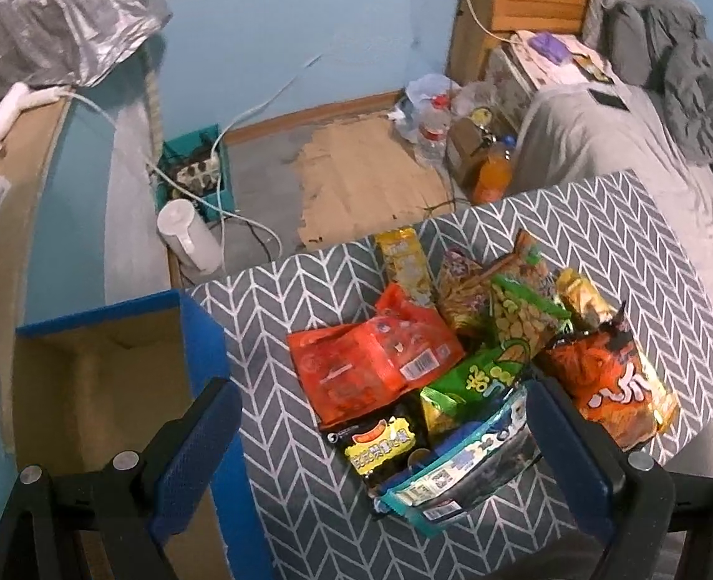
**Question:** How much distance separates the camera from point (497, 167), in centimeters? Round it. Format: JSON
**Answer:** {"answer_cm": 108}

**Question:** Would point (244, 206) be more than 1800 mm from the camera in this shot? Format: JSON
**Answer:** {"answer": false}

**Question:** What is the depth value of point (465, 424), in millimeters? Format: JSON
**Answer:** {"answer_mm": 297}

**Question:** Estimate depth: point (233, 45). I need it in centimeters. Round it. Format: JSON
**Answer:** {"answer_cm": 101}

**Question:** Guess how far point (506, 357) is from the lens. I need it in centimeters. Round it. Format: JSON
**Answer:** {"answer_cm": 29}

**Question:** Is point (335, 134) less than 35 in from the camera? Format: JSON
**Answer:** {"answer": false}

